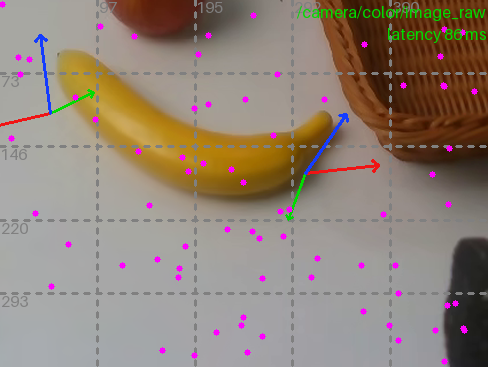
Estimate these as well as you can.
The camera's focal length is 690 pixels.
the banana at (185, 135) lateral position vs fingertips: left by 1.2 centimeters
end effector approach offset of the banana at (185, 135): 27.9 centimeters
